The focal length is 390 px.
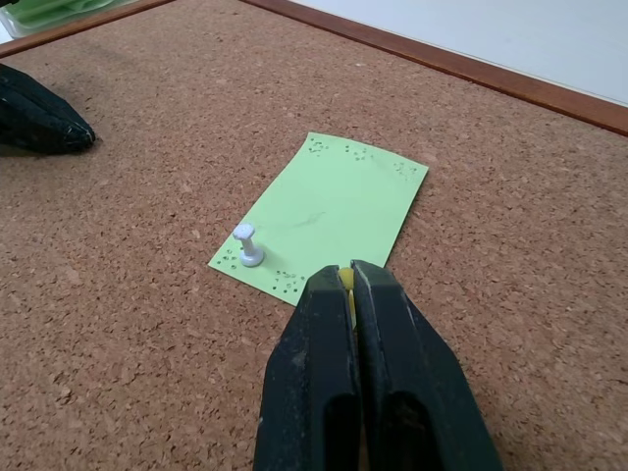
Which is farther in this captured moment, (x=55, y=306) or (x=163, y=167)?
(x=163, y=167)

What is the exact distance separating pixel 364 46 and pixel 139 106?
0.13m

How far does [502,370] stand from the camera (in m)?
0.10

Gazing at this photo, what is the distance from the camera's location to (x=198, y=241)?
133 mm

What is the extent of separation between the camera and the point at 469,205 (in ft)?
0.44

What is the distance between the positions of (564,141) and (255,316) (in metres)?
0.14

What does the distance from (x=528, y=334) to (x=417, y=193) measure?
60mm

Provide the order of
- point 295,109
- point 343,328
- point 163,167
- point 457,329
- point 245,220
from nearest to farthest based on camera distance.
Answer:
point 343,328 → point 457,329 → point 245,220 → point 163,167 → point 295,109

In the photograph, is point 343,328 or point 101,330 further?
point 101,330

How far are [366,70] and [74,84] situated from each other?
0.16 metres

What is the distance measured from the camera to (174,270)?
125 millimetres

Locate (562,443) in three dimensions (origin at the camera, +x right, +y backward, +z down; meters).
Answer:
(0.057, -0.086, 0.046)

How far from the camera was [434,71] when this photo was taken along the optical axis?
0.657 ft

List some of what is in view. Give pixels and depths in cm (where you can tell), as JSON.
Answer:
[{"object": "yellow pushpin", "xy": [345, 281]}, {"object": "pale pushpin", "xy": [247, 246], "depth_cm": 11.9}]

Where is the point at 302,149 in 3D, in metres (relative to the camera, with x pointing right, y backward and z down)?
(-0.003, -0.162, -0.036)

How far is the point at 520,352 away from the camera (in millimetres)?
100

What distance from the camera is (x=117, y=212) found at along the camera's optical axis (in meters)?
0.14

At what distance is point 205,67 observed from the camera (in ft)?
0.72
